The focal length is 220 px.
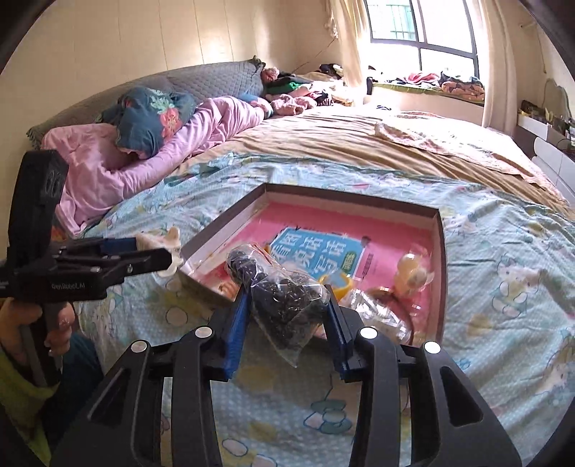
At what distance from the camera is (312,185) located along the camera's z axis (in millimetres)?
457

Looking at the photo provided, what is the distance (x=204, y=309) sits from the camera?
0.23 m

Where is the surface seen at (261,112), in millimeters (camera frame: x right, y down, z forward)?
(-152, -796, 1260)

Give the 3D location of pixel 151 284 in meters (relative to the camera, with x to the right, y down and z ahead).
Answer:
(-0.191, 0.069, 0.267)

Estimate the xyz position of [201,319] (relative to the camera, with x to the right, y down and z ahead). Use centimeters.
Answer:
(-9.3, 9.3, 22.2)

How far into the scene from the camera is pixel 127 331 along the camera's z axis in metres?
0.21

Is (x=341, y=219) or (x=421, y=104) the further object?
(x=421, y=104)

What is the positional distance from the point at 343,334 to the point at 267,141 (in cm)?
87.4

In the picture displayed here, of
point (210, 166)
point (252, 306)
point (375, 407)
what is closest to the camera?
point (375, 407)

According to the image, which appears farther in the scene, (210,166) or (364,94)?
(364,94)

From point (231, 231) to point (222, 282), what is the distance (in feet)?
0.35

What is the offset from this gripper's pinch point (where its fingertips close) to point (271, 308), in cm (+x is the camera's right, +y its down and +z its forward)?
(-0.8, 0.0, -2.2)

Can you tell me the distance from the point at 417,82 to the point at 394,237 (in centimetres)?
292.7

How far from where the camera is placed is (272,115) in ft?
4.80

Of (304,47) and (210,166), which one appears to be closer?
(210,166)

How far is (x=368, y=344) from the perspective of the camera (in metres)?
0.07

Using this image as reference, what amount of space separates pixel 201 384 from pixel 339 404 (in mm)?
144

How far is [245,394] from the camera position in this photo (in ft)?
0.50

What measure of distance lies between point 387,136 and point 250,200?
0.57m

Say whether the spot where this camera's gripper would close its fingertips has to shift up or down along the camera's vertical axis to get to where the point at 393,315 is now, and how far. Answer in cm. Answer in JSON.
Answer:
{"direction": "down", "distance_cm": 3.0}

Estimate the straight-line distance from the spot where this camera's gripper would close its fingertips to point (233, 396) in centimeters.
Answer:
11.4

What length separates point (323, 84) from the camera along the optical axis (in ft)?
6.12

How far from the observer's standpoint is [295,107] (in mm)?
1359

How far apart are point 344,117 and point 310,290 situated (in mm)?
1291

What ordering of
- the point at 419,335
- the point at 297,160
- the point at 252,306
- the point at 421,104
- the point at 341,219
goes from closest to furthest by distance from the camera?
the point at 252,306 < the point at 419,335 < the point at 341,219 < the point at 297,160 < the point at 421,104

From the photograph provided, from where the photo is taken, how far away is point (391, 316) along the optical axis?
0.16m

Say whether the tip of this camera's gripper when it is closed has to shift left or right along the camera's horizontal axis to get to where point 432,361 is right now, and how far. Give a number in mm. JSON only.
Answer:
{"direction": "right", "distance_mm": 49}
